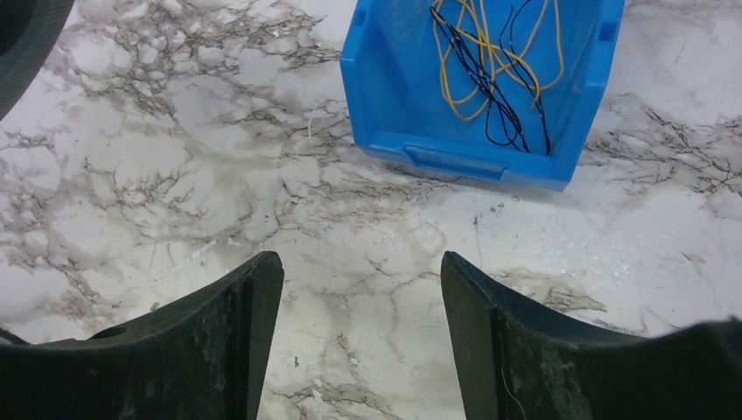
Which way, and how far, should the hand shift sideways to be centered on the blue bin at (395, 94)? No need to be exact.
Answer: 23 millimeters to the right
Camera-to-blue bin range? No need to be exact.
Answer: 309 millimeters
